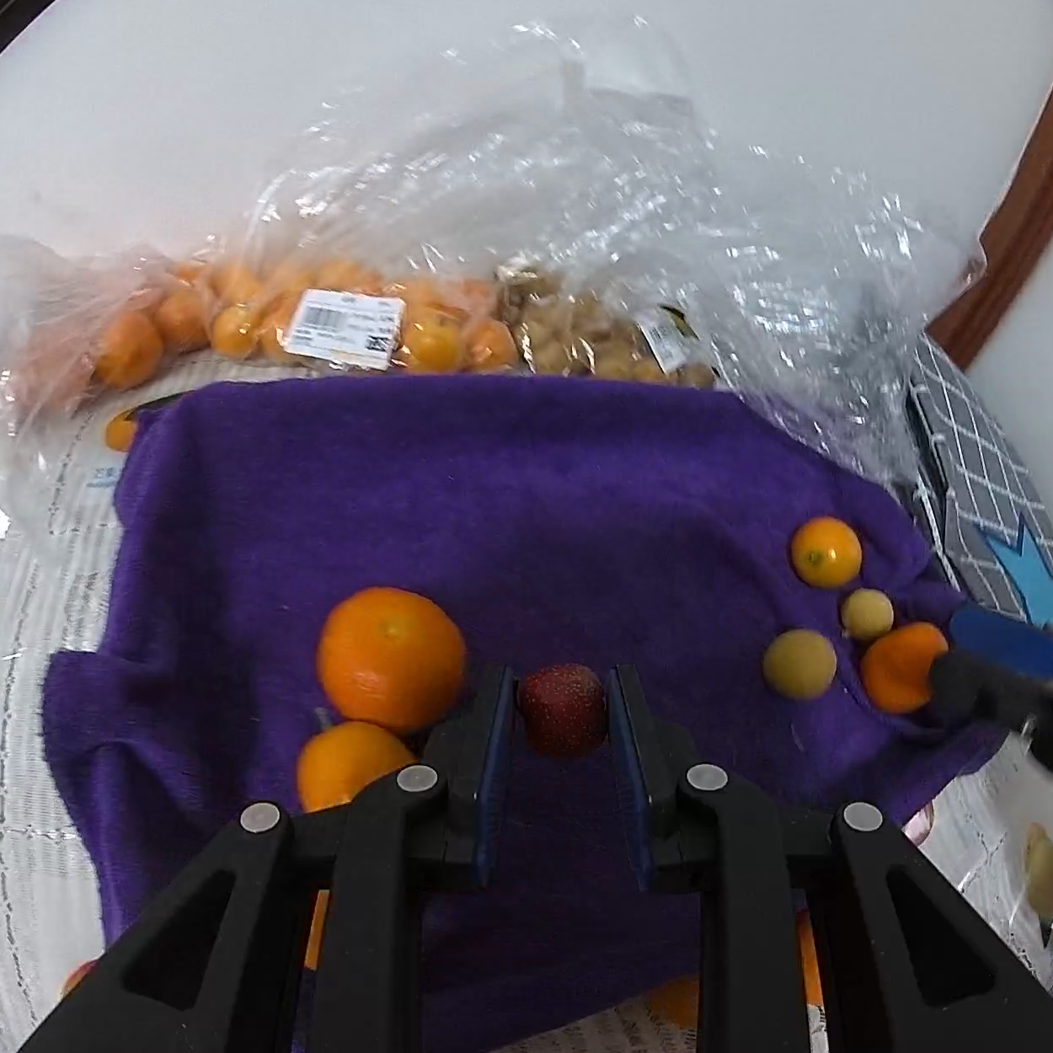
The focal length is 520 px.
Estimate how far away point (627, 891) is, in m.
0.122
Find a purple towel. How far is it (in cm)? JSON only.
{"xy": [597, 523], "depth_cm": 21.1}
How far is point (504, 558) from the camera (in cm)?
18.8
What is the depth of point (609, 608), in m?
0.185
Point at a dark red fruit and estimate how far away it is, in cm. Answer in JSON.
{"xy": [564, 709], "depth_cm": 11.4}
